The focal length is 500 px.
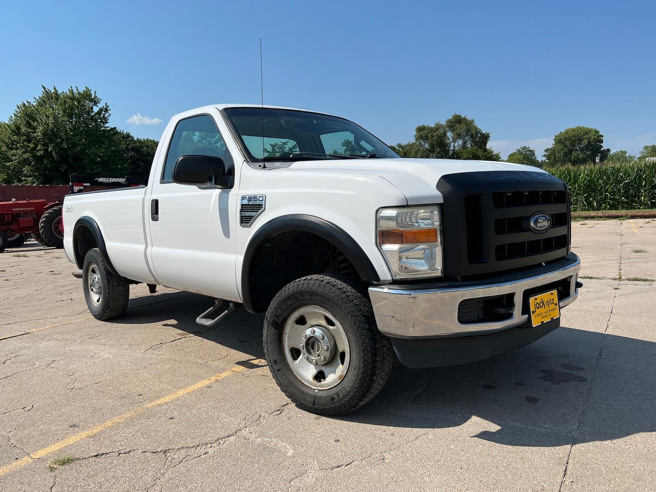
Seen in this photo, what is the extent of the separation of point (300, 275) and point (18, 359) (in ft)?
8.52

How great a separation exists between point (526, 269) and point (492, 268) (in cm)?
45

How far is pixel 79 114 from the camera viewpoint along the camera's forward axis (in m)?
40.3

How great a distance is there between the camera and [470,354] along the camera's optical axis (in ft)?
9.02

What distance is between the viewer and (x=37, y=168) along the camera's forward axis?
38000 millimetres

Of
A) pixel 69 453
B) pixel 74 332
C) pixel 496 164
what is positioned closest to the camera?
pixel 69 453

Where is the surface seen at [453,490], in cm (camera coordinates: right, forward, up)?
(56, 223, -110)

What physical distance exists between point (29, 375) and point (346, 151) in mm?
3102

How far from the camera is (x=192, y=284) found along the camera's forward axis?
4.09m

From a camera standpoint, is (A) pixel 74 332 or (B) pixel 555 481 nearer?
(B) pixel 555 481

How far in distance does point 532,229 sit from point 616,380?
1348mm

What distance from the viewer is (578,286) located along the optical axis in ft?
11.8

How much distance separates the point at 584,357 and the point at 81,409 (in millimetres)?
3695

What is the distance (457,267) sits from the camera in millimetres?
2650

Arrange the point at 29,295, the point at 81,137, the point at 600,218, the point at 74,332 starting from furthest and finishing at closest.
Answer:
1. the point at 81,137
2. the point at 600,218
3. the point at 29,295
4. the point at 74,332

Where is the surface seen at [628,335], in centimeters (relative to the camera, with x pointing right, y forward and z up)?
(270, 446, -80)

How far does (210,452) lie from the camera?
8.68 feet

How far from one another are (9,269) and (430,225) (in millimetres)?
10670

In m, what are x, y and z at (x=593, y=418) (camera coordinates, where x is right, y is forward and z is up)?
(1.53, 2.87, -1.00)

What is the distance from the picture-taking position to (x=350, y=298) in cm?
283

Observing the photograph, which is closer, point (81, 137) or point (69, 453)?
point (69, 453)

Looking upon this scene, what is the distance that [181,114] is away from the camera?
4.52m

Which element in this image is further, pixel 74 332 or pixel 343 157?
pixel 74 332
